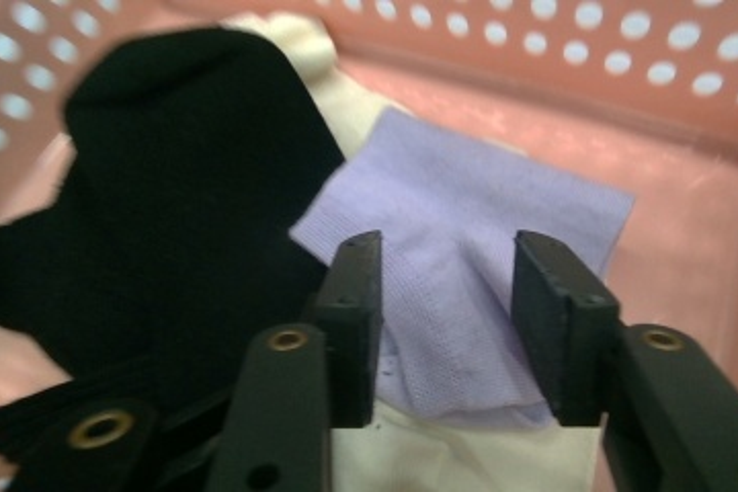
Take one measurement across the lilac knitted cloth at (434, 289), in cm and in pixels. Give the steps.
Physical size ~ 8.2 cm
Edges: (391, 404), (489, 145)
Apparent size = sqrt((489 - 391)**2 + (404 - 145)**2) = 277 px
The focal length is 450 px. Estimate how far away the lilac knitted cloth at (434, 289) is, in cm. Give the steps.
Distance from the camera = focal length * physical size / apparent size = 450 * 8.2 / 277 = 13.3 cm
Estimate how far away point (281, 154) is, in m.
0.147
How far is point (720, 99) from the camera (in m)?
0.151
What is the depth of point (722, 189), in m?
0.157
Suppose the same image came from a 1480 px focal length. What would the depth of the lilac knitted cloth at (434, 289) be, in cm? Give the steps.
Distance from the camera = focal length * physical size / apparent size = 1480 * 8.2 / 277 = 43.8 cm
